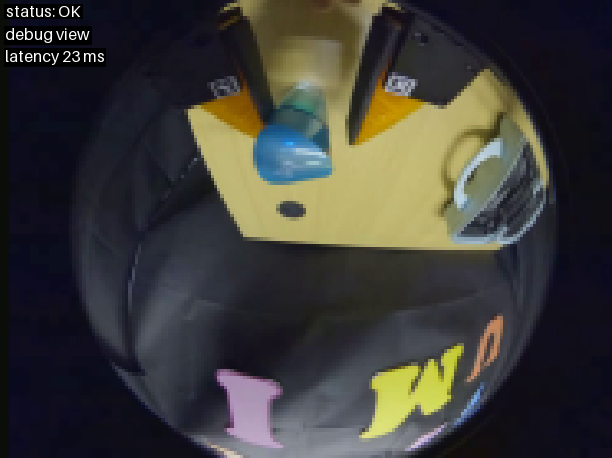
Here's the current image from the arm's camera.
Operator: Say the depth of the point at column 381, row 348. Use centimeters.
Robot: The image puts the point at column 381, row 348 at a depth of 42.2cm.
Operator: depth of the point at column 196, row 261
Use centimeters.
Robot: The point at column 196, row 261 sits 56.1cm from the camera.
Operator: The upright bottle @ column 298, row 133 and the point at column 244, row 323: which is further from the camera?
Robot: Looking at the upright bottle @ column 298, row 133 and the point at column 244, row 323, the one further back is the point at column 244, row 323.
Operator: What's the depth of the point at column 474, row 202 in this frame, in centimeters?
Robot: The point at column 474, row 202 lies at roughly 26.3cm from the camera.
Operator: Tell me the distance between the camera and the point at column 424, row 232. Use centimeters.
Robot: The image puts the point at column 424, row 232 at a depth of 46.2cm.
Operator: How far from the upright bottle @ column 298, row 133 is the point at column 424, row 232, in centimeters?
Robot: distance from the point at column 424, row 232 to the upright bottle @ column 298, row 133 is roughly 47.8cm
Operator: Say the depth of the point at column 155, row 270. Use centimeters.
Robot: Along the camera's viewing axis, the point at column 155, row 270 is 54.1cm out.
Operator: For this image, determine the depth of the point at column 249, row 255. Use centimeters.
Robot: The range from the camera to the point at column 249, row 255 is 57.7cm.
